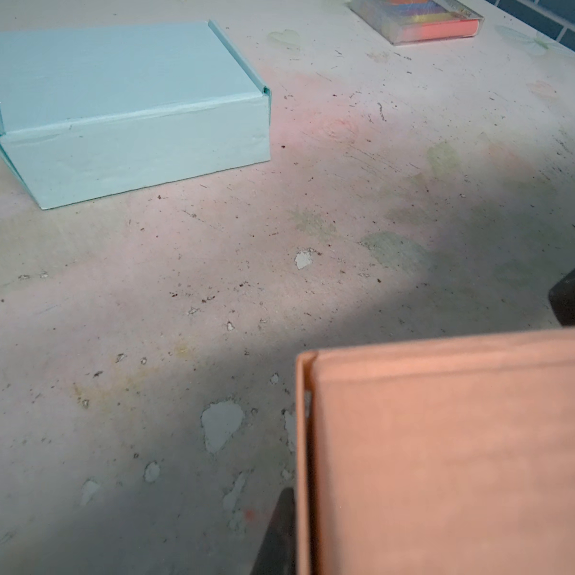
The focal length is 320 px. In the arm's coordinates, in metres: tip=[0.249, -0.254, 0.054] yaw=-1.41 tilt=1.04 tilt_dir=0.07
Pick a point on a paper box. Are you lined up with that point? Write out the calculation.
Paper box: at (121, 109)
Spot straight below the gripper: (303, 501)
Offset right in the image ≈ -0.100 m
Offset up in the image ≈ 0.181 m
Image right, in the arm's axes = (cos(yaw), sin(yaw)) = (cos(-1.41), sin(-1.41)) = (0.160, -0.987)
Image up, in the arm's axes = (-sin(yaw), cos(yaw)) = (0.987, 0.160)
Move = offset right · image right + offset up · image up = -0.100 · (0.160, -0.987) + 0.181 · (0.987, 0.160) = (0.163, 0.128) m
Goal = tip + move = (0.249, -0.254) + (0.163, 0.128) = (0.412, -0.126) m
Length of the move = √(0.163² + 0.128²) = 0.207 m
Lined up (within 0.02 m)? 0.207 ≥ 0.02, so no
